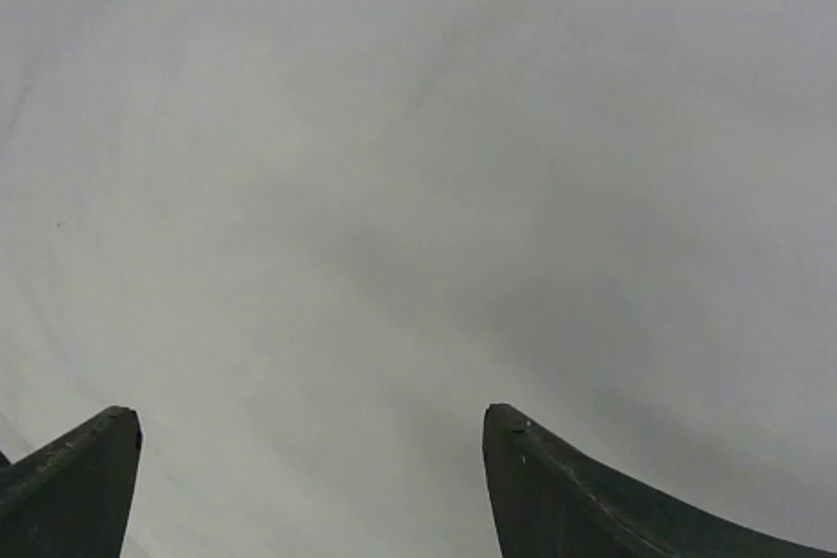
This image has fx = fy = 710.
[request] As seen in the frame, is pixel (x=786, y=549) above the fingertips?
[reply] No.
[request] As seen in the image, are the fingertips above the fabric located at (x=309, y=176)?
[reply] No.
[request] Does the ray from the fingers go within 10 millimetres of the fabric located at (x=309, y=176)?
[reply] no
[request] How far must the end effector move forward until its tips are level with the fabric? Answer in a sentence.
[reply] The fabric lies ahead of the gripper tips, along the gripper axis, by 110 millimetres.
